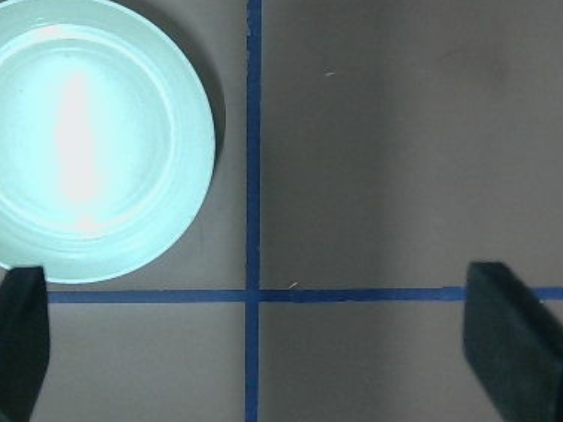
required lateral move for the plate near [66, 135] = Left
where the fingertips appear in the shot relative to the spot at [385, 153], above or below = Below
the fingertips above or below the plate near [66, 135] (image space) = Below
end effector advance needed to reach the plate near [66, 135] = 12 inches
